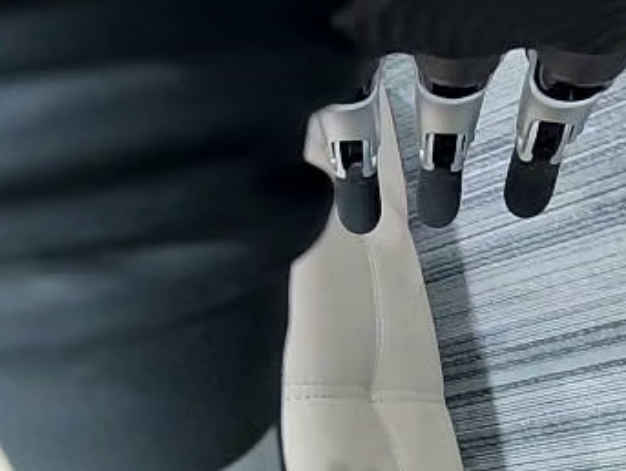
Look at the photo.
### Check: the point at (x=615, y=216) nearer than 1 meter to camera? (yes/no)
yes

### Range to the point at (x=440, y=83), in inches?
~5.1 inches

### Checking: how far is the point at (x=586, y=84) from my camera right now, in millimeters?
~108 millimeters

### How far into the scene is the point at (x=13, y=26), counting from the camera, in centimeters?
~4.7 centimeters

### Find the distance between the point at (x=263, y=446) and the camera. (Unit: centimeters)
~7.0 centimeters

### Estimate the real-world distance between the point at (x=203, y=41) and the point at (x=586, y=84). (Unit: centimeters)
~8.8 centimeters

